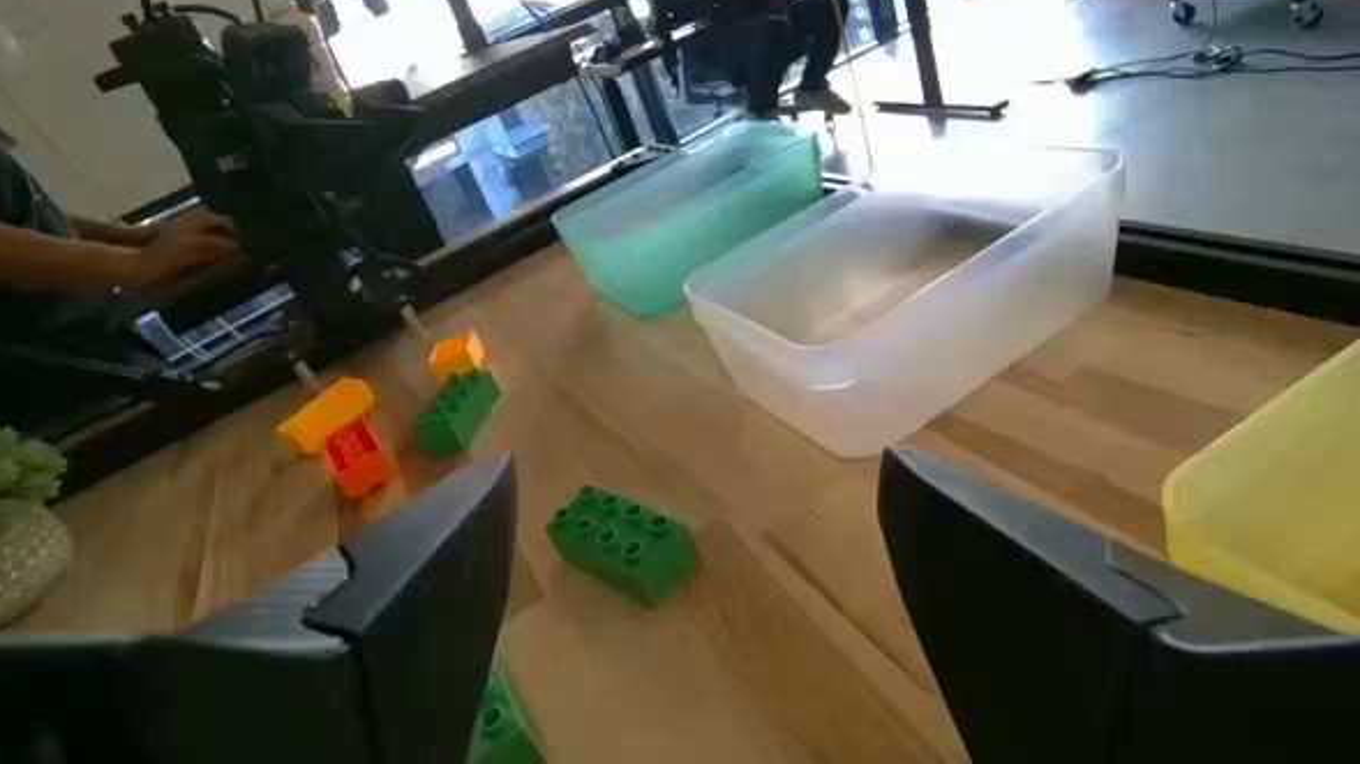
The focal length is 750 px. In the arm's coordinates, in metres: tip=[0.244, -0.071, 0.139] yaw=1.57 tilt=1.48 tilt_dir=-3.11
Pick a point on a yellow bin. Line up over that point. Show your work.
Yellow bin: at (1264, 490)
Spot straight below the gripper: below the picture
Offset right in the picture: about 0.127 m
Offset up in the picture: about 0.070 m
Picture right, in the arm's axes = (cos(yaw), sin(yaw)) = (cos(1.57), sin(1.57)) = (0.001, 1.000)
Picture up, in the arm's axes = (-sin(yaw), cos(yaw)) = (-1.000, 0.001)
Move = offset right * picture right + offset up * picture up = 0.127 * (0.001, 1.000) + 0.070 * (-1.000, 0.001) = (-0.070, 0.127) m
Goal = tip + move = (0.244, -0.071) + (-0.070, 0.127) = (0.174, 0.056) m
Distance to move = sqrt((-0.070)^2 + 0.127^2) = 0.145 m
Lined up already (within 0.02 m)? 0.145 >= 0.02, so no
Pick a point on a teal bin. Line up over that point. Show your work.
Teal bin: at (737, 183)
Spot straight below the gripper: below the picture
Offset right in the picture: about 0.034 m
Offset up in the picture: about 0.435 m
Picture right, in the arm's axes = (cos(yaw), sin(yaw)) = (cos(1.57), sin(1.57)) = (0.001, 1.000)
Picture up, in the arm's axes = (-sin(yaw), cos(yaw)) = (-1.000, 0.001)
Move = offset right * picture right + offset up * picture up = 0.034 * (0.001, 1.000) + 0.435 * (-1.000, 0.001) = (-0.435, 0.034) m
Goal = tip + move = (0.244, -0.071) + (-0.435, 0.034) = (-0.191, -0.037) m
Distance to move = sqrt((-0.435)^2 + 0.034^2) = 0.436 m
Lined up already (within 0.02 m)? 0.436 >= 0.02, so no
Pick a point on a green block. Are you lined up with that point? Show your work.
Green block: at (617, 541)
Spot straight below the gripper: below the picture
Offset right in the picture: about -0.068 m
Offset up in the picture: about 0.155 m
Picture right, in the arm's axes = (cos(yaw), sin(yaw)) = (cos(1.57), sin(1.57)) = (0.001, 1.000)
Picture up, in the arm's axes = (-sin(yaw), cos(yaw)) = (-1.000, 0.001)
Move = offset right * picture right + offset up * picture up = -0.068 * (0.001, 1.000) + 0.155 * (-1.000, 0.001) = (-0.155, -0.068) m
Goal = tip + move = (0.244, -0.071) + (-0.155, -0.068) = (0.089, -0.139) m
Distance to move = sqrt((-0.155)^2 + (-0.068)^2) = 0.169 m
Lined up (within 0.02 m)? 0.169 >= 0.02, so no
